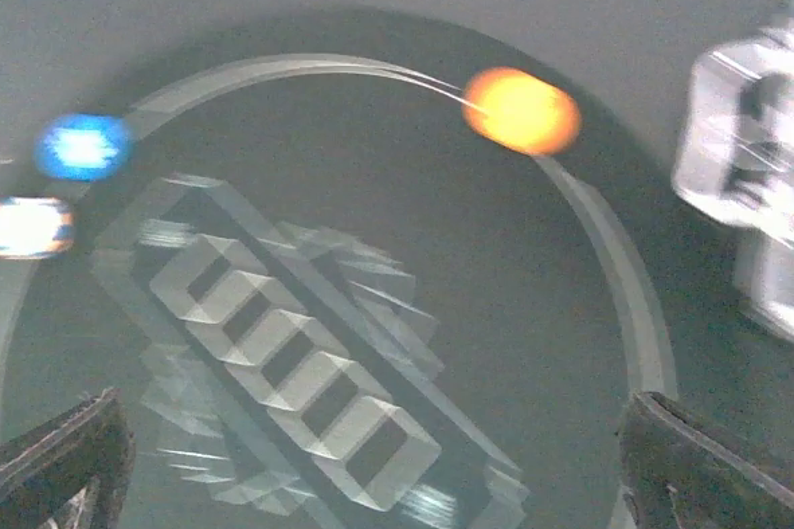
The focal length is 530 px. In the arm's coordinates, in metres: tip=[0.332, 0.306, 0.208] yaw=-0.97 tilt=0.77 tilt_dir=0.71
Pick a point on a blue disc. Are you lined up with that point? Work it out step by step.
Blue disc: pixel (85, 147)
Where the gripper would land if lowered straight down: (412, 412)
Offset right in the picture ≈ -0.215 m
Offset up in the picture ≈ 0.169 m
Picture right, in the arm's axes = (cos(yaw), sin(yaw)) = (cos(-0.97), sin(-0.97)) = (0.565, -0.825)
Picture up, in the arm's axes = (-sin(yaw), cos(yaw)) = (0.825, 0.565)
Move = offset right · picture right + offset up · picture up = -0.215 · (0.565, -0.825) + 0.169 · (0.825, 0.565) = (0.018, 0.273) m
New position = tip + move = (0.332, 0.306) + (0.018, 0.273) = (0.350, 0.579) m
Distance to move = √(0.018² + 0.273²) = 0.274 m
Lined up (within 0.02 m)? 0.274 ≥ 0.02, so no
